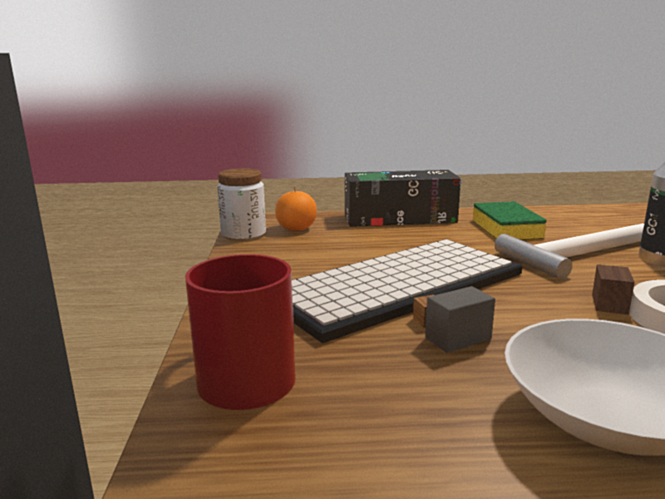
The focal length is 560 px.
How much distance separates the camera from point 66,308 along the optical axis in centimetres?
262.5

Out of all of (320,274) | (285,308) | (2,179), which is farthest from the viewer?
(2,179)

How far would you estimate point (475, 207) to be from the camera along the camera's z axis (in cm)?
90.4

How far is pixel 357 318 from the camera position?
55.5 centimetres

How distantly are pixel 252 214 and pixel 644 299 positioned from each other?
1.689 ft

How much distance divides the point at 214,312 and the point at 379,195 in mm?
517

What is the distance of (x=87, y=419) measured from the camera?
5.962 ft

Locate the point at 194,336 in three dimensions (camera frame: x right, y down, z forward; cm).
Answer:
(-10.8, 6.8, 43.6)

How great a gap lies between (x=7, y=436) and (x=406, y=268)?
0.664 m

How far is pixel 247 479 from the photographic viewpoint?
0.366 metres

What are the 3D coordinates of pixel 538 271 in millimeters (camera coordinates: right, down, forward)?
(261, 28, 707)

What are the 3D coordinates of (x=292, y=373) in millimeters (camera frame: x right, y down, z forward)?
(-33, 103, 462)

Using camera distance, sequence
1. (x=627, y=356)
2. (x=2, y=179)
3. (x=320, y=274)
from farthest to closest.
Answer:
1. (x=2, y=179)
2. (x=320, y=274)
3. (x=627, y=356)

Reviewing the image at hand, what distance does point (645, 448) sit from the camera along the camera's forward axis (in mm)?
348

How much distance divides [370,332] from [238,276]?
152 millimetres

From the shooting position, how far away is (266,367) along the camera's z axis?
432 millimetres

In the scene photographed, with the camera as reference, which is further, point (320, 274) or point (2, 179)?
point (2, 179)

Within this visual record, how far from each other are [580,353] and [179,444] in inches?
13.18

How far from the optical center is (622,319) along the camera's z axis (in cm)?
57.8

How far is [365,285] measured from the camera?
62.6cm

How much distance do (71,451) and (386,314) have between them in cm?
81.4

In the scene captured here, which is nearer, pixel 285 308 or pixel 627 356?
pixel 285 308

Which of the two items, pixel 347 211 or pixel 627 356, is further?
pixel 347 211
